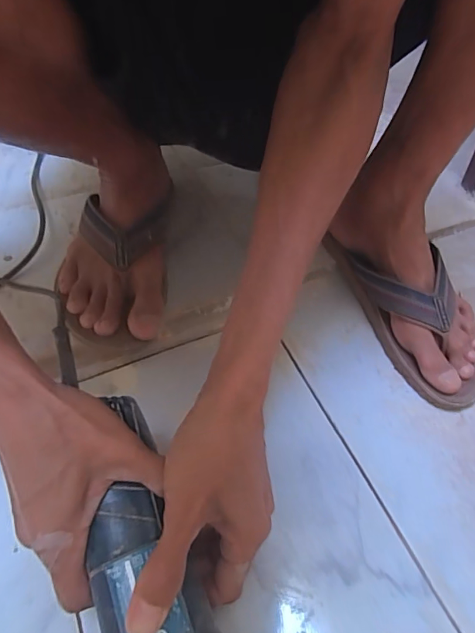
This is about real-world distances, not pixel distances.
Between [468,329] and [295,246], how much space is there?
254 mm

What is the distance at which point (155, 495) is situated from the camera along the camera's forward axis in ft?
0.99

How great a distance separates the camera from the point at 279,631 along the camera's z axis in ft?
1.05

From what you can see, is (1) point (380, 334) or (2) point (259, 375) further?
(1) point (380, 334)

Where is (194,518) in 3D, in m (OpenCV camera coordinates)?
(-0.023, 0.121, 0.271)

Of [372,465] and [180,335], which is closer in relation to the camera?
[372,465]

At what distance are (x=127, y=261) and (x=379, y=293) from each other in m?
0.26

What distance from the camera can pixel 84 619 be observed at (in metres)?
0.33

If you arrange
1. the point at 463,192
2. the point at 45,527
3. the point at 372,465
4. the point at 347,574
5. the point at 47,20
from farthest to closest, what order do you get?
the point at 463,192 > the point at 372,465 > the point at 347,574 > the point at 45,527 > the point at 47,20

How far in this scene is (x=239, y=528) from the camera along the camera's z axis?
0.28 m

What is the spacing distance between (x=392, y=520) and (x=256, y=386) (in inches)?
7.32

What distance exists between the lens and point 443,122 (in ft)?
1.17

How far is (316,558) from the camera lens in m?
0.35

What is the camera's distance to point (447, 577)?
1.081 ft

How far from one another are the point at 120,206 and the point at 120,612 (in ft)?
1.16

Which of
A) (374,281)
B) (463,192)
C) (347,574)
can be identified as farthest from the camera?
(463,192)

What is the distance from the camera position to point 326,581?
0.34 metres

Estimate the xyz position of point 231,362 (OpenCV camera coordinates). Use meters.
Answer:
(-0.002, 0.030, 0.290)

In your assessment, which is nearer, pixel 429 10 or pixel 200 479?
pixel 200 479

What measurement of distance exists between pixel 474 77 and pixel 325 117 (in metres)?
0.13

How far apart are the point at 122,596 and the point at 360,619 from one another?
0.573 feet

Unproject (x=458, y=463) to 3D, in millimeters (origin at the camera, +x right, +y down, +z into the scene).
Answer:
(204, 134, 385)

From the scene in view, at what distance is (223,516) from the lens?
28.3 cm
